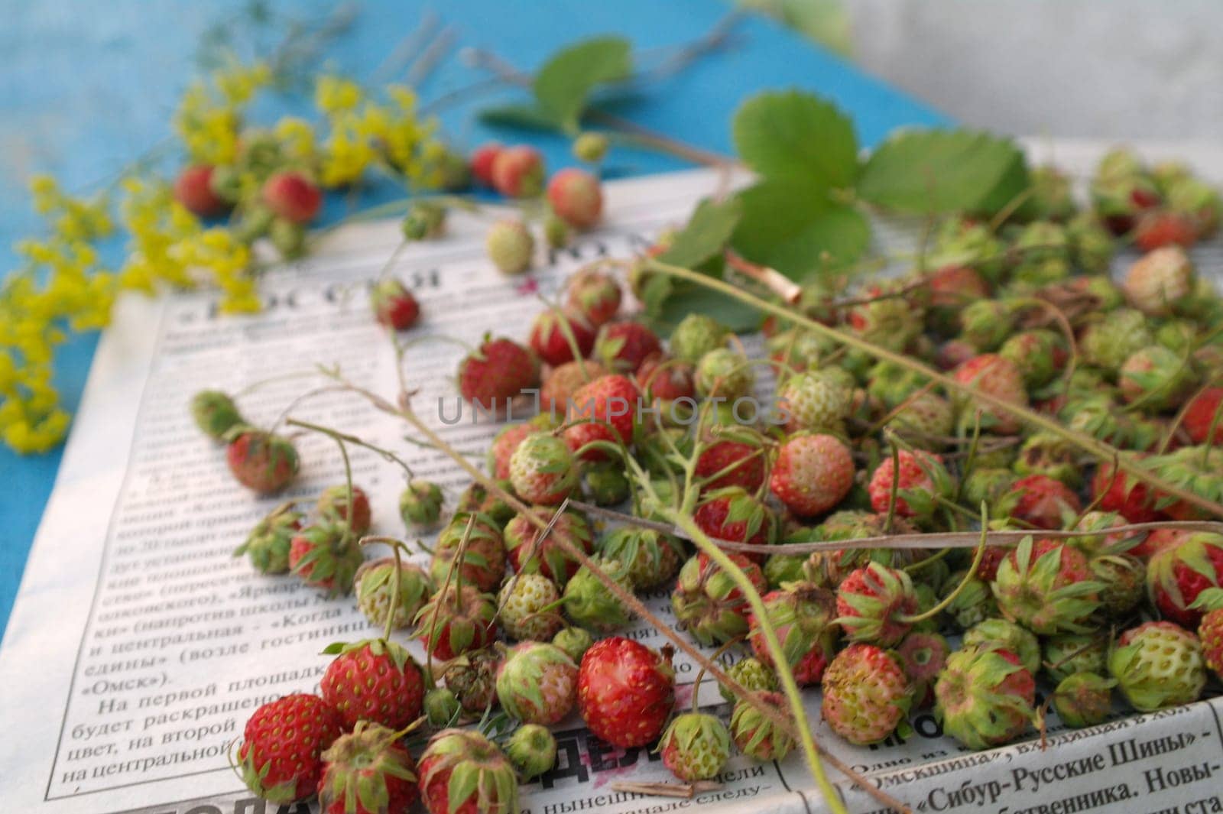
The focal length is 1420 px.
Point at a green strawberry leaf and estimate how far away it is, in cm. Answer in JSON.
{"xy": [943, 173], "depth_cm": 29.4}
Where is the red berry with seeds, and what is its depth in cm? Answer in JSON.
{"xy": [287, 747], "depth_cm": 19.6}
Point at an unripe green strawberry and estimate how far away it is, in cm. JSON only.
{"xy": [1159, 666], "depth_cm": 20.0}
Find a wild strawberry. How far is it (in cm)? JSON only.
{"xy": [625, 691], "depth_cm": 19.9}
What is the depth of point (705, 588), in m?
0.210
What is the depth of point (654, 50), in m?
0.376
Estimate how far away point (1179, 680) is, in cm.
20.0
